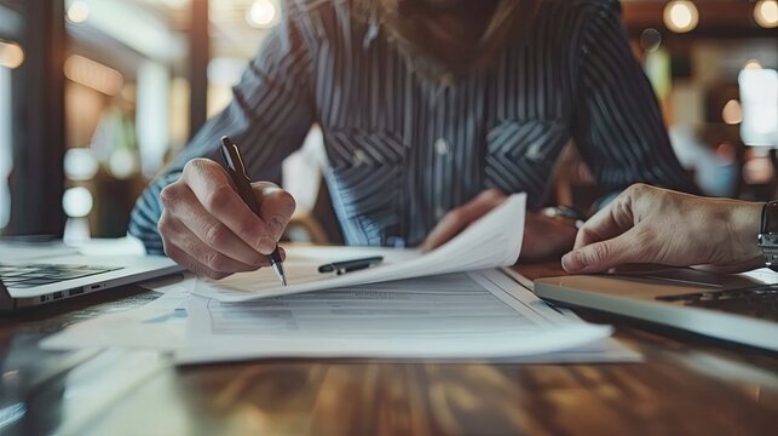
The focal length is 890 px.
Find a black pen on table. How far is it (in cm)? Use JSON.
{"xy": [247, 194], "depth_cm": 67.9}
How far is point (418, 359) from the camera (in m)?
0.49
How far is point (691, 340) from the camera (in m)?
0.54
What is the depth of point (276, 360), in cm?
48.9
